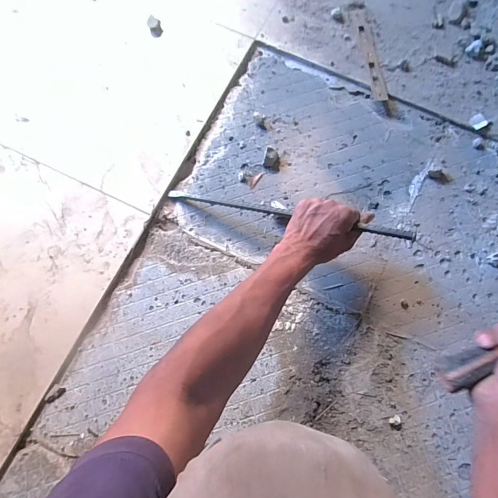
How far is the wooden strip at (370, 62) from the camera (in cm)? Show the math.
Endpoints: (358, 8), (382, 103)
Real size ≈ 18.3 cm
Size in pixels = sqrt((382 - 358)^2 + (103 - 8)^2) = 98 px
Focal length ≈ 330 px
Distance = focal length * real size / size in pixels = 330 * 18.3 / 98 = 61.6 cm
